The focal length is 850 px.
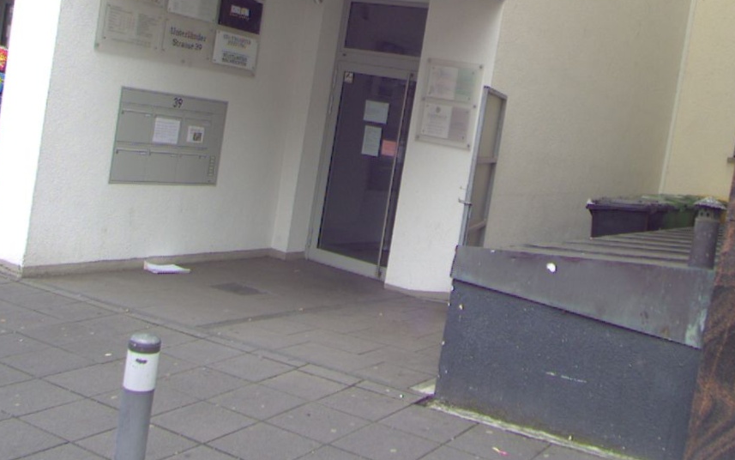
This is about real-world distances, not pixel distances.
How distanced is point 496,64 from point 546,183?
2.09m

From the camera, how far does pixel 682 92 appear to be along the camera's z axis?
1376 cm

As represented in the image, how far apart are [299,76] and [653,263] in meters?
5.37

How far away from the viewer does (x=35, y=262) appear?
6907 millimetres

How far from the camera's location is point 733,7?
13.3m

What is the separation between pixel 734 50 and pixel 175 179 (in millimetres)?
9676

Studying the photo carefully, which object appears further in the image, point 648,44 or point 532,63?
point 648,44

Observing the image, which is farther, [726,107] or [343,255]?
[726,107]

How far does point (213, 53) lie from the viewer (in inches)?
315

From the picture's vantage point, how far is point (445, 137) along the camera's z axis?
26.9 ft

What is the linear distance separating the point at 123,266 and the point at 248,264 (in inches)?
58.2

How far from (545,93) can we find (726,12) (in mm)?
6145

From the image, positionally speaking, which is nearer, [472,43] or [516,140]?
[472,43]

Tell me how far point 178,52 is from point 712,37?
948 centimetres

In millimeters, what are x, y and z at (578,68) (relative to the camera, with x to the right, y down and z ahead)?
(2478, -1820, 9736)

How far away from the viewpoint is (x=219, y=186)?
850 cm

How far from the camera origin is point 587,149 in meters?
10.6

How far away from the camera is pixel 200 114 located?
802 cm

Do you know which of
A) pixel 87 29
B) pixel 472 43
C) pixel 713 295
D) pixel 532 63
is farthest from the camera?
pixel 532 63

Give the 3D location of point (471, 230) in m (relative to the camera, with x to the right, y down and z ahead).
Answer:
(0.88, -0.01, 7.18)

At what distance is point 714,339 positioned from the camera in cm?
396

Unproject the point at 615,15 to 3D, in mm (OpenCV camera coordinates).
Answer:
(3146, -2614, 10495)

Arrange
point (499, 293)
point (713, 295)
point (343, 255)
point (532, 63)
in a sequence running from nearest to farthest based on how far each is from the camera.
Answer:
point (713, 295), point (499, 293), point (532, 63), point (343, 255)
